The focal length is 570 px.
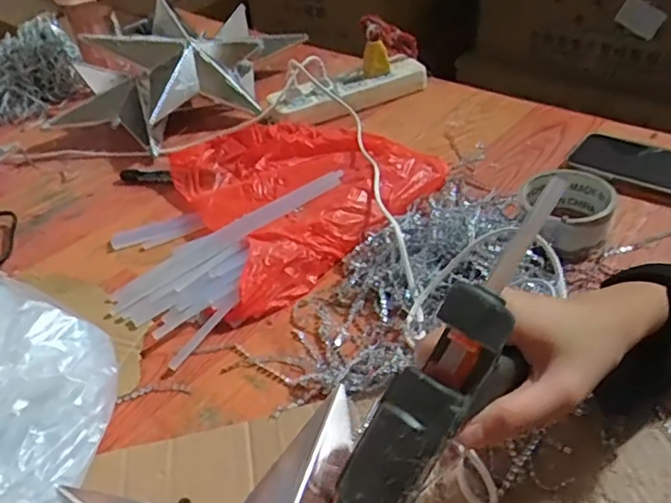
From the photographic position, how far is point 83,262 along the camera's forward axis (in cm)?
60.6

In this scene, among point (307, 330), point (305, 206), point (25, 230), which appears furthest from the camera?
point (25, 230)

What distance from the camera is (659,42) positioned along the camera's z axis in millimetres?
1497

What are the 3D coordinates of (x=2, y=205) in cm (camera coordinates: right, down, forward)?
(-43.2, -6.0, 74.1)

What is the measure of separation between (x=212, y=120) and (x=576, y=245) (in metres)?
0.57

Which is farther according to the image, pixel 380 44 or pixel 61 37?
pixel 61 37

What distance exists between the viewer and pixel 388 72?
0.89 metres

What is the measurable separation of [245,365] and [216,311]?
0.06 meters

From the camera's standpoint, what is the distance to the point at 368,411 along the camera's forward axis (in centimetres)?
41.2

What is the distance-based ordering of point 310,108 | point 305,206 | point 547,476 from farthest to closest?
point 310,108, point 305,206, point 547,476

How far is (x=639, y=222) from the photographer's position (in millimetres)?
554

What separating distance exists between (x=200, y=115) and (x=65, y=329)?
515 mm

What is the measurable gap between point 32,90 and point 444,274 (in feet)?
2.70

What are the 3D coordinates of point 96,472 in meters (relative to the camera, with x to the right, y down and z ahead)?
(-0.166, 0.154, 0.397)

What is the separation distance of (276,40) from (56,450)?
803 mm

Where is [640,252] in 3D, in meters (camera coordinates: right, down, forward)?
(0.275, 0.001, 0.514)

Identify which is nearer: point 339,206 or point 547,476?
point 547,476

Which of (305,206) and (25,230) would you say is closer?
(305,206)

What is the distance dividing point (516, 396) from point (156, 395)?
0.994ft

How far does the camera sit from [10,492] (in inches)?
13.19

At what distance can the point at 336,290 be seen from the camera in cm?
52.0

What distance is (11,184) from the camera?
773mm

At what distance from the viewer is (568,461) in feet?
1.18
